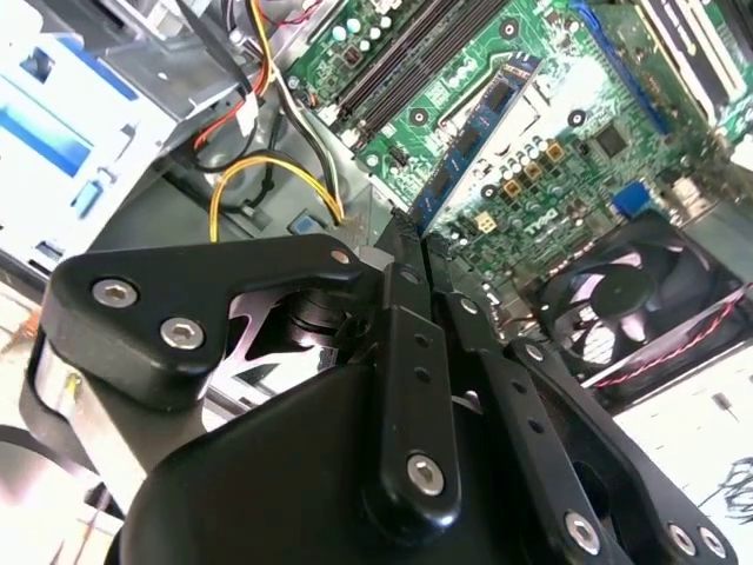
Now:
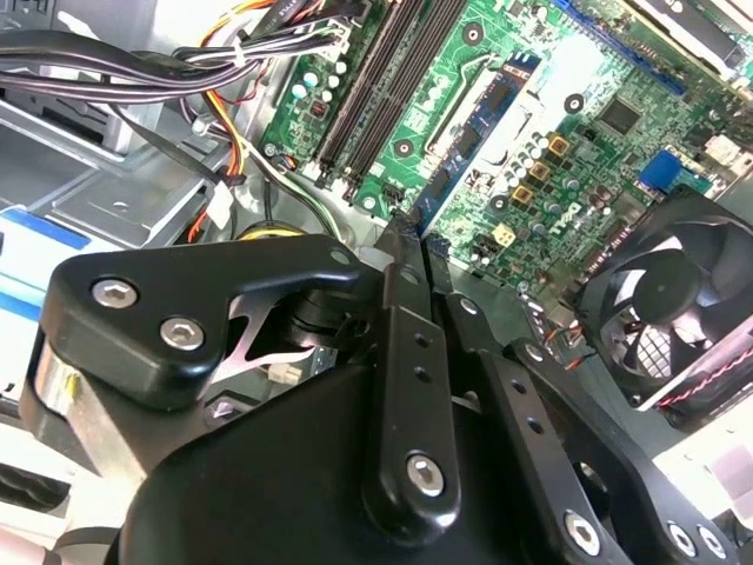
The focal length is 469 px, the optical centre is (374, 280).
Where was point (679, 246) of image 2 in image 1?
[637, 261]
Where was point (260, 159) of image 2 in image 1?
[283, 88]
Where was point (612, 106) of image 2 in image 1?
[607, 129]
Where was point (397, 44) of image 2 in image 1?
[440, 17]
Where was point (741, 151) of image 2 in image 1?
[700, 196]
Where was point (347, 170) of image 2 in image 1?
[362, 122]
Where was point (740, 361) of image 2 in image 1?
[673, 356]
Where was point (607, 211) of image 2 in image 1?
[579, 222]
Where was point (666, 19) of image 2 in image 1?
[680, 57]
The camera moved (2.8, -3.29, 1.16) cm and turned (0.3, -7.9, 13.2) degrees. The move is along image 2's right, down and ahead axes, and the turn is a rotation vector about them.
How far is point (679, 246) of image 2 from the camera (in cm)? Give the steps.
In image 1: (637, 261)
Lens distortion: small
Without the rotation = (637, 261) rotated by (-0.3, 7.9, -13.2) degrees = (716, 189)
Shift in y = 189 - 246 = -57 px
Pixels from centre = 189 - 280 = -91 px
Depth = (focal length · move down - pixels from centre · move ahead) / shift = (469 · (-3.29) - (-91) · 1.16) / (-57) = (-1543.01 - (-105.56)) / (-57) = -1437.45 / (-57) = 25.2 cm
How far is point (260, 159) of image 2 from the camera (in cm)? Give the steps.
In image 1: (283, 88)
Lens distortion: small
Without the rotation = (283, 88) rotated by (-0.3, 7.9, -13.2) degrees = (308, 113)
Shift in x = 308 - 260 = 48 px
Pixels from centre = 308 - 374 = -66 px
Depth = (focal length · move right - pixels from centre · move ahead) / shift = (469 · 2.8 - (-66) · 1.16) / 48 = (1313.2 - (-76.56)) / 48 = 1389.76 / 48 = 29.0 cm
